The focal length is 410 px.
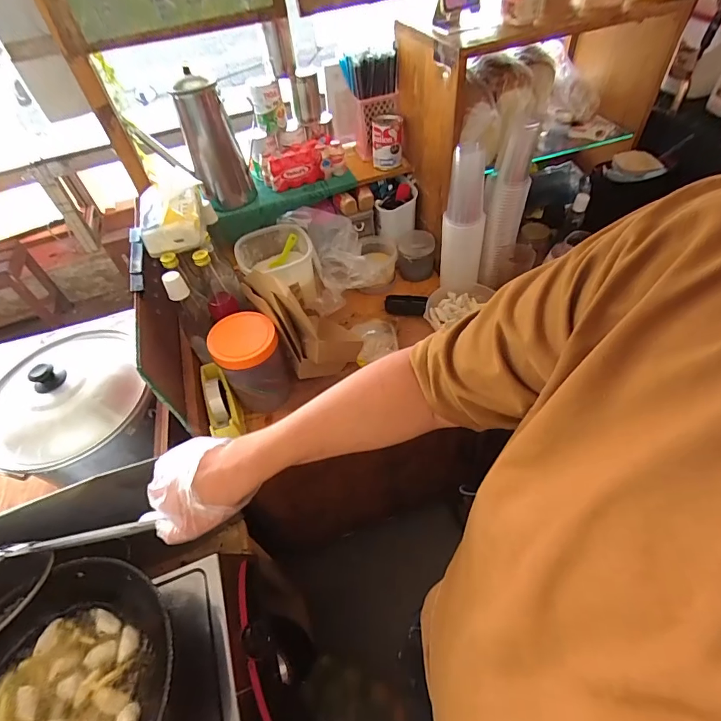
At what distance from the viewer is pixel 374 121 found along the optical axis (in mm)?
956

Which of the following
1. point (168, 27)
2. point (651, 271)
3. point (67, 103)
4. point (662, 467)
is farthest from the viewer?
point (67, 103)

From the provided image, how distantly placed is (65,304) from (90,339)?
6.258ft

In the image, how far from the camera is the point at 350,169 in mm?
1022

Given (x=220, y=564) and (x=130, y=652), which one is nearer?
(x=130, y=652)

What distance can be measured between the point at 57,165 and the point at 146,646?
231.5 centimetres

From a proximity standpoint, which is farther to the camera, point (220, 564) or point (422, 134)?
point (422, 134)

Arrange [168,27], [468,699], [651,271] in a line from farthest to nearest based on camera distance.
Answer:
[168,27] > [468,699] > [651,271]

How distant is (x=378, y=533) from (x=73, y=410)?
0.967 m

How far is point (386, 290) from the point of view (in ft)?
3.416

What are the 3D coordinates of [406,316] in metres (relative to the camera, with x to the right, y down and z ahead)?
(0.111, -0.106, 0.996)

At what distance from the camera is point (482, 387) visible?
356 millimetres

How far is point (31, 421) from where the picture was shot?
2.358ft

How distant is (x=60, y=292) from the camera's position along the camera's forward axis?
7.828 ft

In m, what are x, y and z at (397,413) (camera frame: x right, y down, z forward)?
(0.040, 0.058, 0.448)

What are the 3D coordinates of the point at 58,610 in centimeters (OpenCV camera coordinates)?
(-44.3, 36.7, 60.8)

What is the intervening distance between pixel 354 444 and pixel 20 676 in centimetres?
57.8

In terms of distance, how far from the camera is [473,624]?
322 mm

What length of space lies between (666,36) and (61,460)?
4.688ft

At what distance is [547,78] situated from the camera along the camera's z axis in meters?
0.866

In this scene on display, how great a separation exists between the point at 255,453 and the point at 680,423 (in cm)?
35.7

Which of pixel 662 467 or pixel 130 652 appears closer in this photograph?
pixel 662 467

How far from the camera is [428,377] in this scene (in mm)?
411
